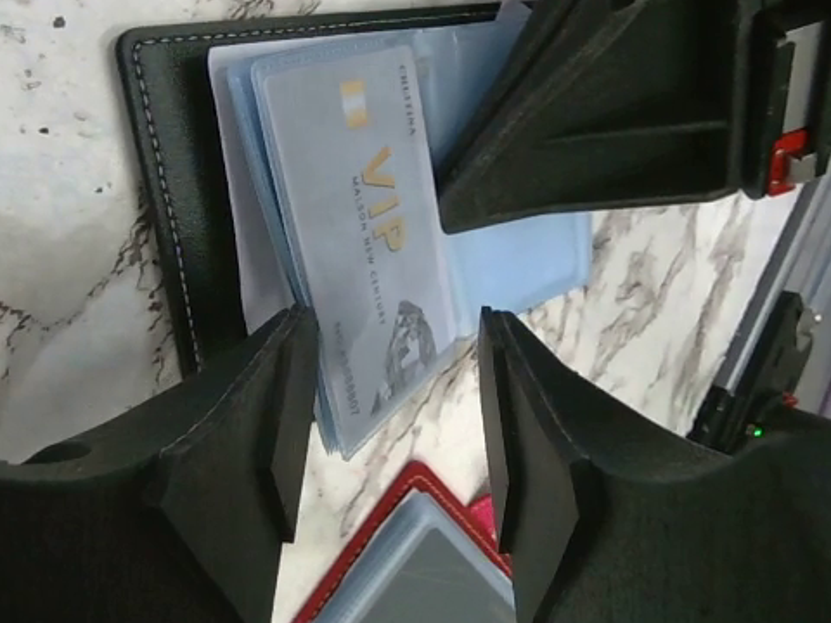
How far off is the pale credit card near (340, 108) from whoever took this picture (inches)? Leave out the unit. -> 6.2
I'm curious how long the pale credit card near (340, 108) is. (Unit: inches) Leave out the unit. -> 3.6
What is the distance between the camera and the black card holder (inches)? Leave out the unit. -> 5.5
